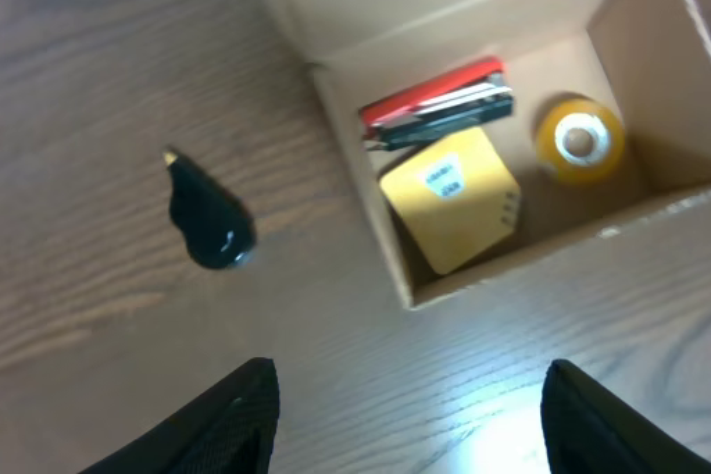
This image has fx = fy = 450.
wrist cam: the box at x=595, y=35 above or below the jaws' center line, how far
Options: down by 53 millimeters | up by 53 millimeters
up by 53 millimeters
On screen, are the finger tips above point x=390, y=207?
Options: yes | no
no
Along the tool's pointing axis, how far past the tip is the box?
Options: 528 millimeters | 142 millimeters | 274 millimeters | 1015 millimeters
274 millimeters
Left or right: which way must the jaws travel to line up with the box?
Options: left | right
right
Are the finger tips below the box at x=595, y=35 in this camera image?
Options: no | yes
yes
